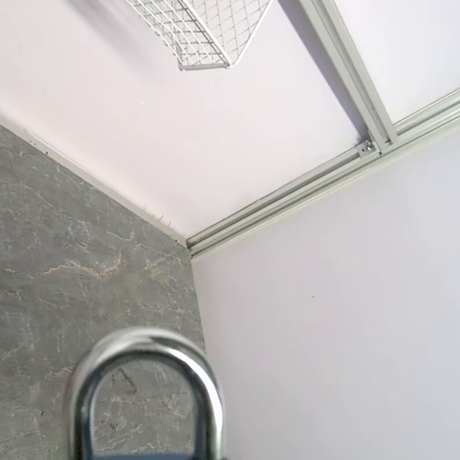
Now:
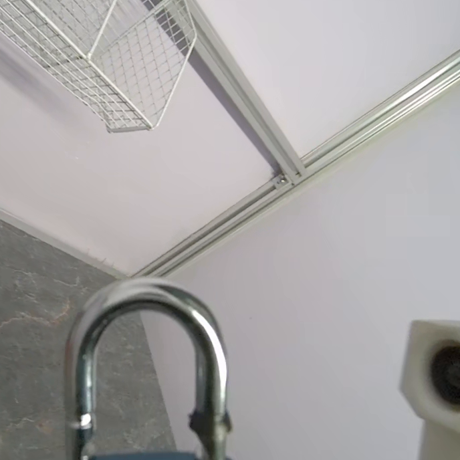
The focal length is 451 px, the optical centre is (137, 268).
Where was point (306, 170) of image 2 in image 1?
[399, 138]
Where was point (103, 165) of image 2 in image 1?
[171, 114]
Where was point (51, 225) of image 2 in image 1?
[110, 175]
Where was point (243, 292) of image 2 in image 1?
[308, 267]
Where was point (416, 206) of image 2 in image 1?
out of view
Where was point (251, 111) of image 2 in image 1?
[345, 62]
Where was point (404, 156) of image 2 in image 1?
out of view
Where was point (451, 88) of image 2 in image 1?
out of view
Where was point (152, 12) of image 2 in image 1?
out of view
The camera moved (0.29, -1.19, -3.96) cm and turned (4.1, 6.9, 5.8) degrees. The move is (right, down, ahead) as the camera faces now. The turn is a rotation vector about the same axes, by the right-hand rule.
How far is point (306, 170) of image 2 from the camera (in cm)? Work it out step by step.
In image 1: (399, 138)
Lens distortion: small, but non-square pixels can throw off triangulation
Depth ≈ 82.4 cm
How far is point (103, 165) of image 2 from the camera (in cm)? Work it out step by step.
In image 1: (171, 114)
Lens distortion: small, but non-square pixels can throw off triangulation
Depth ≈ 73.1 cm
